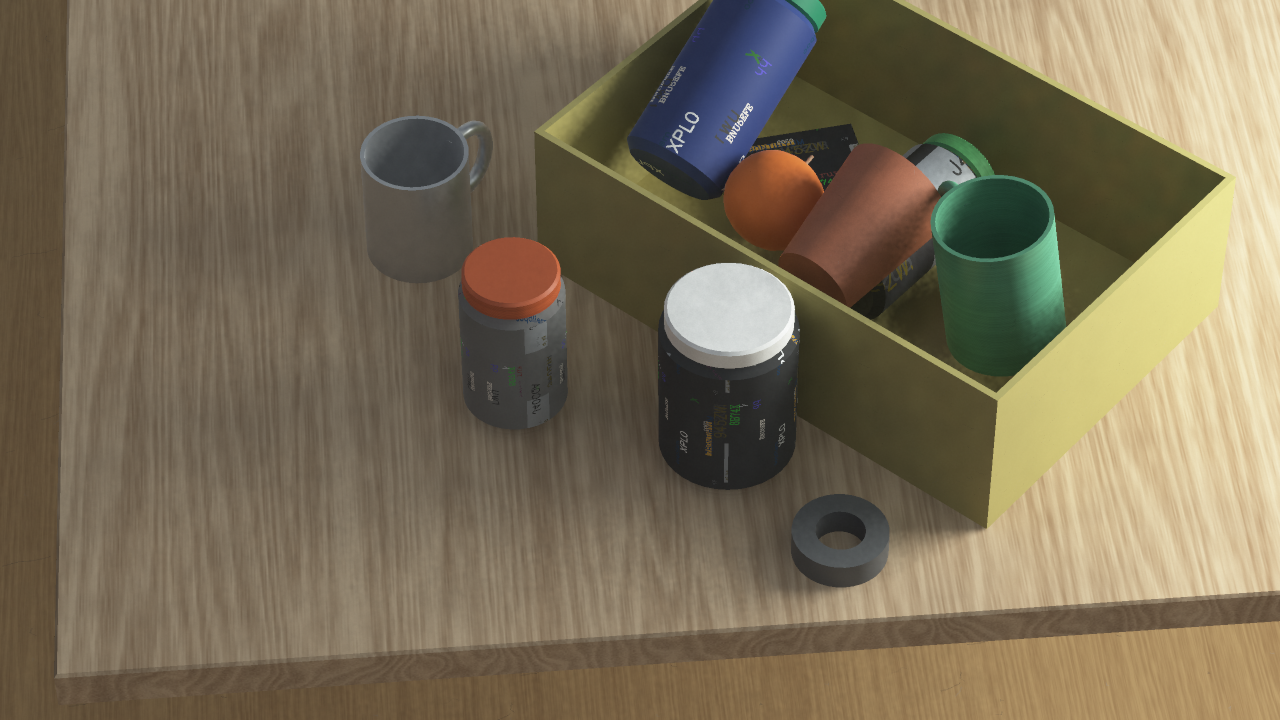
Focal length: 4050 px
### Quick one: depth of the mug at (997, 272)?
2.54 meters

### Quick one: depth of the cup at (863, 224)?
2.59 meters

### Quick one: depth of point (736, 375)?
2.53 meters

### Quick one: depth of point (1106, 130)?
2.69 meters

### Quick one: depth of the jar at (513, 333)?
2.58 meters

